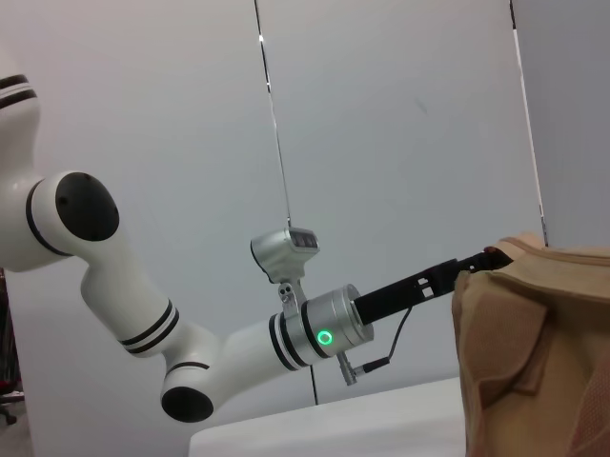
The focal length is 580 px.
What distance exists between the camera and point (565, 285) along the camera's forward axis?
1.219 ft

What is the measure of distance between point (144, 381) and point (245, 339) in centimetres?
31.5

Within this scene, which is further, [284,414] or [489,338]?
[284,414]

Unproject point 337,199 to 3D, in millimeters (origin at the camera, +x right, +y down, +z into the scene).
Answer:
(41, -48, 898)

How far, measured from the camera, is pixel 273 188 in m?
0.887

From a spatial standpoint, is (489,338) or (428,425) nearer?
(489,338)

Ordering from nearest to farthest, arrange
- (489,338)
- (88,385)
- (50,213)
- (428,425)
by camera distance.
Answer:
(489,338), (50,213), (428,425), (88,385)

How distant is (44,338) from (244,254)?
30.2 centimetres

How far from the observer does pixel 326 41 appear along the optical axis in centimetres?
89.8

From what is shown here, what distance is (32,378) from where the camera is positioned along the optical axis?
81.1 centimetres

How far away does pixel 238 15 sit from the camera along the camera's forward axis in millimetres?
876

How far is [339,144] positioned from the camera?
0.900 metres

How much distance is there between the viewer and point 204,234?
2.865 feet

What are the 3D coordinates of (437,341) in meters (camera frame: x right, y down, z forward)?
(0.197, 0.174, 0.902)

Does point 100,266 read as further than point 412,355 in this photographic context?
No

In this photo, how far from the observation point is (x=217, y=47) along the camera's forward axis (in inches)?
34.38

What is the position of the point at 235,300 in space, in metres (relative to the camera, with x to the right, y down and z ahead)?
(-0.115, 0.108, 0.880)

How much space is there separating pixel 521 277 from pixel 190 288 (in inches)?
22.61

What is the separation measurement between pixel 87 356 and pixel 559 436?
660 mm

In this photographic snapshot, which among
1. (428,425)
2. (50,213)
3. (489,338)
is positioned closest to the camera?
(489,338)

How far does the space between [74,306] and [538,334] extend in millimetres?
652

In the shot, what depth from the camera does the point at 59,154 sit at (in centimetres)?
84.4

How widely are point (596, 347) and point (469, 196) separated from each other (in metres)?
0.584
